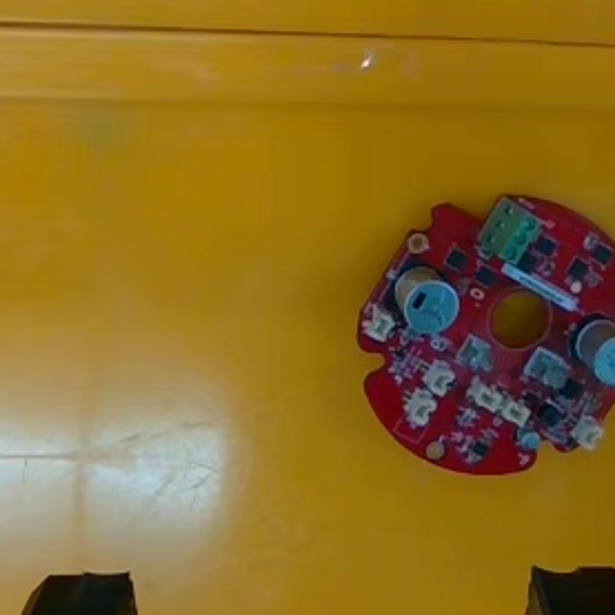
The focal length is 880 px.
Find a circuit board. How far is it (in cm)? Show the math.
Location: (442, 378)
Edges: (429, 461), (573, 213)
Size in the image = √((573 − 429)² + (461 − 213)²) = 287 px
Real size ≈ 9.1 cm
Distance = focal length × real size ÷ size in the image = 880 × 9.1 ÷ 287 = 27.9 cm
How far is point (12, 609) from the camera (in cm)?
31.0
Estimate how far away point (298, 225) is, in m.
0.264
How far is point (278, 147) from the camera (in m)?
0.255
